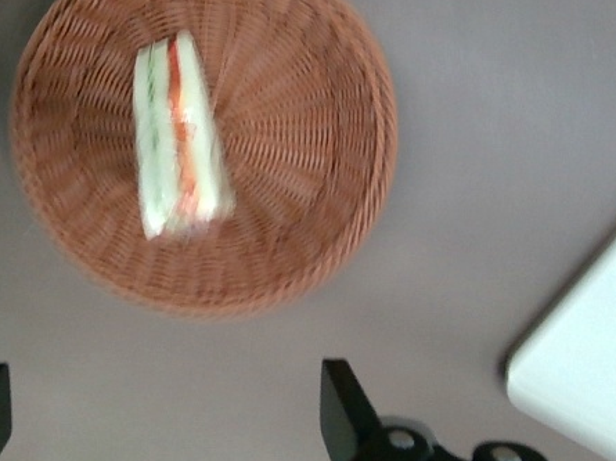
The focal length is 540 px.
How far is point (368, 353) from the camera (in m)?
0.518
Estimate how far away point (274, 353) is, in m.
0.521
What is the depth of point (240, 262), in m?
0.469
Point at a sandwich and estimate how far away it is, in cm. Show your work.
Position in the image: (176, 139)
Endpoints: (136, 143), (214, 124)
Apparent span = √((214 - 136)² + (143 - 124)²) = 80 px
Physical span ≈ 5.7 cm
Depth = focal length · physical span / apparent span = 540 · 5.7 / 80 = 38.5 cm
